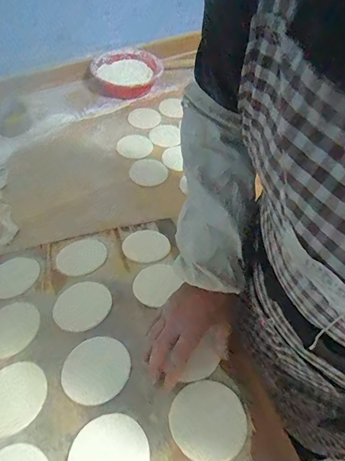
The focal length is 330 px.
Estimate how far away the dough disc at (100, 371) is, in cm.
48.0
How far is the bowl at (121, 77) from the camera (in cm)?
104.7
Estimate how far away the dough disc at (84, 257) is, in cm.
65.7
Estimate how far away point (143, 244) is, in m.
0.67
